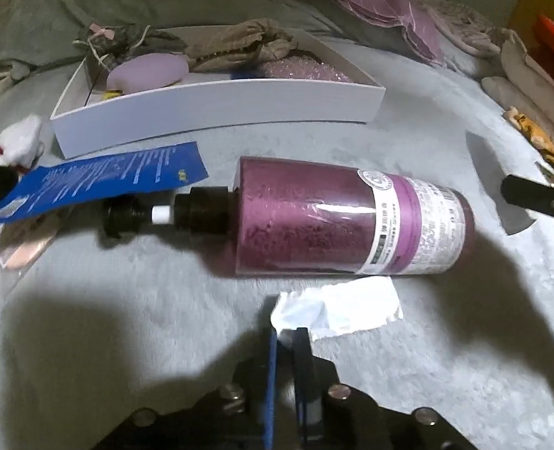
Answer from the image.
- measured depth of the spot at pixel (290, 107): 0.22 m
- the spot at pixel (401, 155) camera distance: 0.24 m
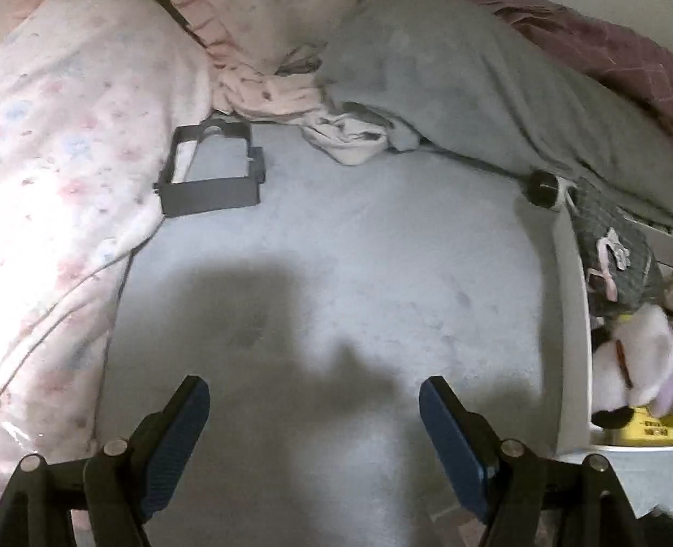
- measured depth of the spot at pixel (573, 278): 0.20 m
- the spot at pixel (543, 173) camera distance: 0.27 m
